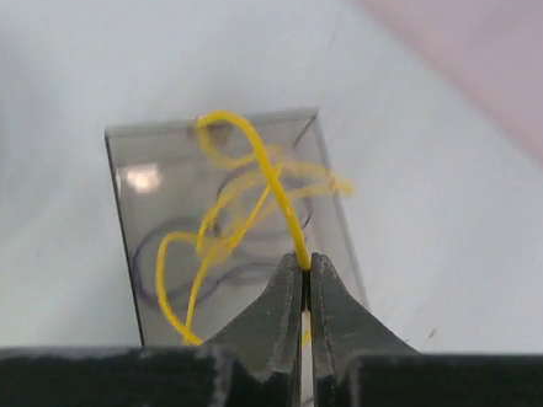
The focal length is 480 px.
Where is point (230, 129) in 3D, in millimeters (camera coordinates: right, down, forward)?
(-34, -64, 422)

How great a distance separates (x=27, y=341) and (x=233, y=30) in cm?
31.5

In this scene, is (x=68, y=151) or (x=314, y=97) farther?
(x=314, y=97)

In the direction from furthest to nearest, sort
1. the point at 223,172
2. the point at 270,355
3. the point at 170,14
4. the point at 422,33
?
1. the point at 422,33
2. the point at 170,14
3. the point at 223,172
4. the point at 270,355

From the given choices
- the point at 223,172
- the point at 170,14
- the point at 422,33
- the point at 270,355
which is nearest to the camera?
the point at 270,355

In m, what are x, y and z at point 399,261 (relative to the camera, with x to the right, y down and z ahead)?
(0.119, 0.053, 0.437)

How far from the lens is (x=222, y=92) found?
1.443 feet

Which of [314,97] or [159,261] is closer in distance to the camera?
[159,261]

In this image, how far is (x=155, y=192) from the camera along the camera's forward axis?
397mm

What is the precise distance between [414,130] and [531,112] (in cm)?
12.8

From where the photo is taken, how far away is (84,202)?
38.3 centimetres

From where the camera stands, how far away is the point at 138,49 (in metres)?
0.431

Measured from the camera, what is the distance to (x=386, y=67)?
498 mm

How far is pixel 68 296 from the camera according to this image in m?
0.361

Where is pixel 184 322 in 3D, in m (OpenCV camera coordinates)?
(-0.066, 0.091, 0.371)

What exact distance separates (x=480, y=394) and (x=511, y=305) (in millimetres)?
486

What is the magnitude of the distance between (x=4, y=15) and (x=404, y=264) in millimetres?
400

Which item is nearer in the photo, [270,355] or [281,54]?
[270,355]

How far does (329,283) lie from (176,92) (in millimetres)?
349

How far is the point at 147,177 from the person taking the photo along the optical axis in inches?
15.71

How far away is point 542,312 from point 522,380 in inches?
20.06

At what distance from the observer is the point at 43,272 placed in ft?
1.187

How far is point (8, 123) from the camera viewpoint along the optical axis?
1.263 ft
